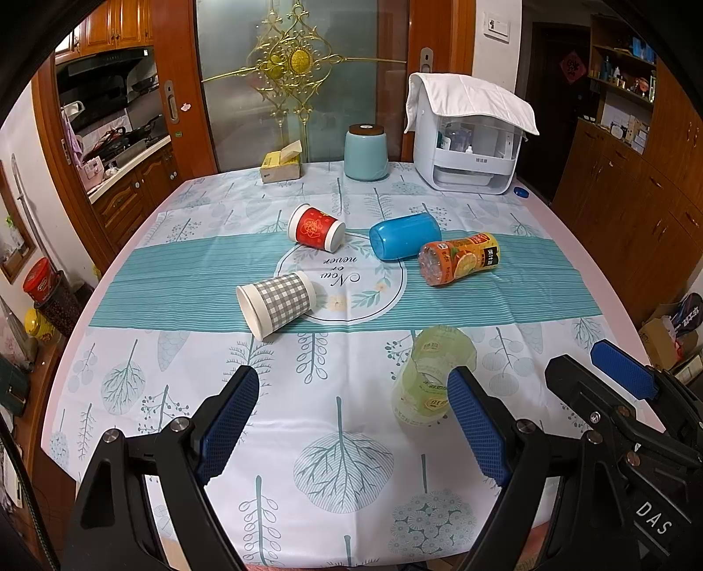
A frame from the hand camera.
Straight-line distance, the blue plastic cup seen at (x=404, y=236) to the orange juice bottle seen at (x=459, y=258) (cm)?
About 9.1 centimetres.

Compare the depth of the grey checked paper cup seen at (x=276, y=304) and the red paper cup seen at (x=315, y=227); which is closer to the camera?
The grey checked paper cup.

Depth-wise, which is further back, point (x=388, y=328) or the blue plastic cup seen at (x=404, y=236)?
The blue plastic cup seen at (x=404, y=236).

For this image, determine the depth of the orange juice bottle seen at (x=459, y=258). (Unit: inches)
About 14.1 inches.

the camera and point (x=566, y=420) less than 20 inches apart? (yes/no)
Yes.

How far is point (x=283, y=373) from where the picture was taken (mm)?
About 302 millimetres.

